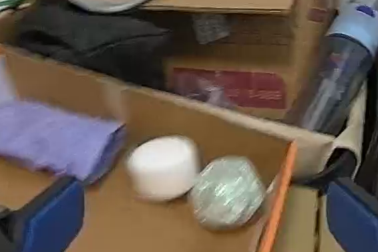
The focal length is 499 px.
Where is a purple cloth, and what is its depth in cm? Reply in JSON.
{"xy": [49, 138], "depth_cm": 44.3}
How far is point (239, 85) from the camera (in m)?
0.633
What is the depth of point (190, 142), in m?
0.477
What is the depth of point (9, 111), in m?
0.474
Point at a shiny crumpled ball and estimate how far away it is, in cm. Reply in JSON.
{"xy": [227, 192], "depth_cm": 39.8}
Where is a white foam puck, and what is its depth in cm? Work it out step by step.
Position in the image: (163, 166)
Edge pixels: (131, 180), (198, 157)
Span in the image = √((198 − 131)² + (180 − 157)²) = 71 px
Real span ≈ 6.4 cm
Distance from the camera = focal length × real span ÷ span in the image = 499 × 6.4 ÷ 71 = 45.0 cm
